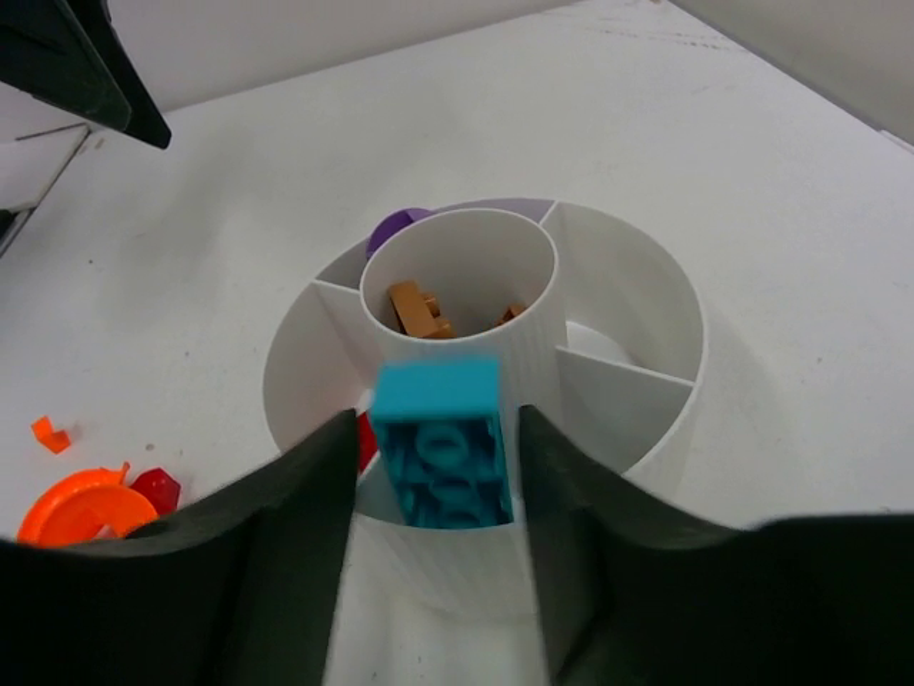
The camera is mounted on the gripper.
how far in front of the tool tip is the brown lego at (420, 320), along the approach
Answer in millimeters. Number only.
40

